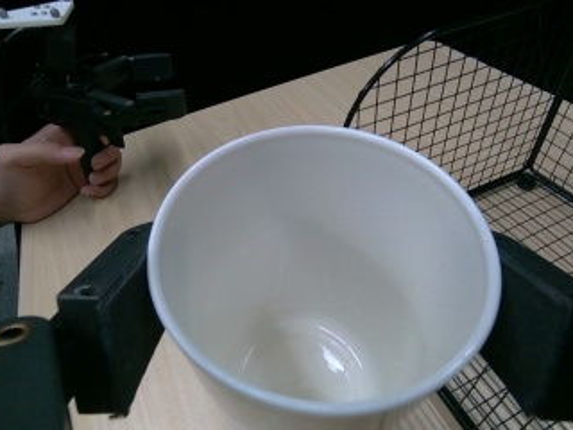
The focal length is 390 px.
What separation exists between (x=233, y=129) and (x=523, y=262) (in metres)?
0.432

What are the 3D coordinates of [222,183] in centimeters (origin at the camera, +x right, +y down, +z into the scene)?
(-1.5, -0.7, 9.0)

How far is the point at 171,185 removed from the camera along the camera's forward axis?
0.411 meters

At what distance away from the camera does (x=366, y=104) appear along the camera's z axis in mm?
487

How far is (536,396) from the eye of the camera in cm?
6.9

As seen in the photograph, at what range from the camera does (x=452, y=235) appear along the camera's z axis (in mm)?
85

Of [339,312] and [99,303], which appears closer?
[99,303]

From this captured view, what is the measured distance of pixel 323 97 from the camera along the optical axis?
1.671 feet

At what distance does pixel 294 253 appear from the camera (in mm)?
119

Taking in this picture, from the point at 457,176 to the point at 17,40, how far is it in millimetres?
410

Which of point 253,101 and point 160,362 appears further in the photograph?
point 253,101

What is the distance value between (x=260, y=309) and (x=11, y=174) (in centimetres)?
31.2

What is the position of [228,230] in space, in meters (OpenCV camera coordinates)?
(-0.015, 0.004, 0.099)

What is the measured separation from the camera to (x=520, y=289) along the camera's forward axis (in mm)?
71

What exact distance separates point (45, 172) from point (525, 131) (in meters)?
0.488

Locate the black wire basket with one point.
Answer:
(520, 108)

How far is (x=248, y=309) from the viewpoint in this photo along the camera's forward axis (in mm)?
123

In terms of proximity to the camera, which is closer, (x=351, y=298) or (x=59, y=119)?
(x=351, y=298)

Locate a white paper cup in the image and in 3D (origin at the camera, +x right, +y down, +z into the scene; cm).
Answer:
(323, 276), at (1.2, 2.0, 12.6)
